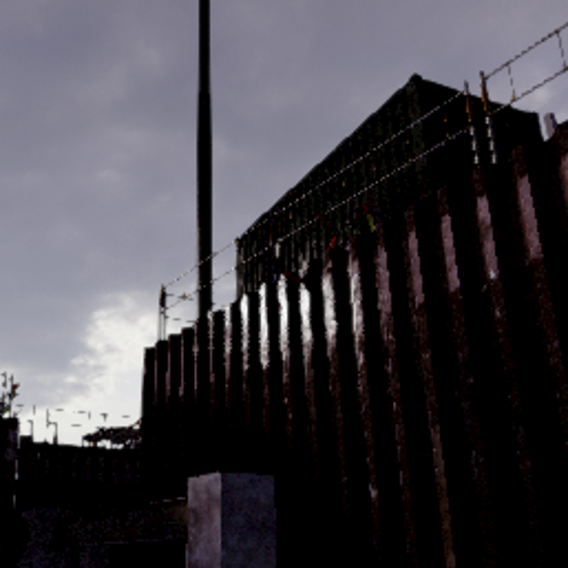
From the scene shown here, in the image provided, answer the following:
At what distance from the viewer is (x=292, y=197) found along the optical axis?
526 inches

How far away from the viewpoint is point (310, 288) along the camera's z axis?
9894mm

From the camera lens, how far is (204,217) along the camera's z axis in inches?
569

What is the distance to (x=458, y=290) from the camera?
25.5 ft

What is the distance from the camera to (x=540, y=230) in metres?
7.14

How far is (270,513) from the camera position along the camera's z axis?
21.6ft

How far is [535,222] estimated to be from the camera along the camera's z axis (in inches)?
283
